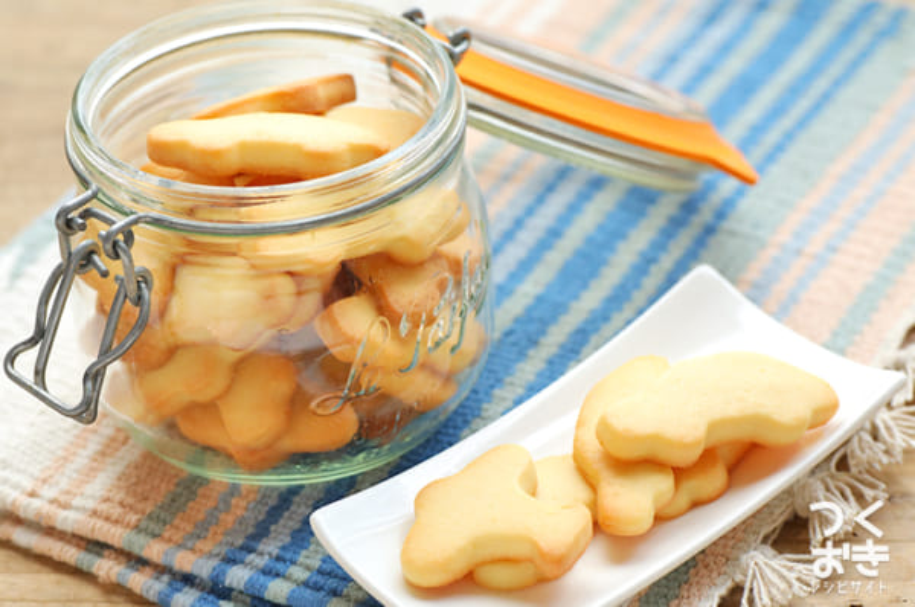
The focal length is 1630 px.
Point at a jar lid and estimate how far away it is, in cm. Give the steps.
Pixel: (587, 110)
Opposite edges: (407, 16), (755, 177)
Apparent span = √((755 − 407)² + (177 − 16)²) = 383 px
True span ≈ 11.0 cm
Distance from the camera = focal length × true span / apparent span = 1630 × 11.0 / 383 = 46.8 cm
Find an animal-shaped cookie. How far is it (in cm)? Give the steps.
Pixel: (714, 407)
Opposite edges: (598, 426), (830, 389)
Apparent span = √((830 − 598)² + (426 − 389)²) = 235 px
True span ≈ 5.4 cm
Distance from the camera = focal length × true span / apparent span = 1630 × 5.4 / 235 = 37.5 cm
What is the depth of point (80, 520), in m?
0.394
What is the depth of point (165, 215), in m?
0.358
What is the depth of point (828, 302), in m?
0.461
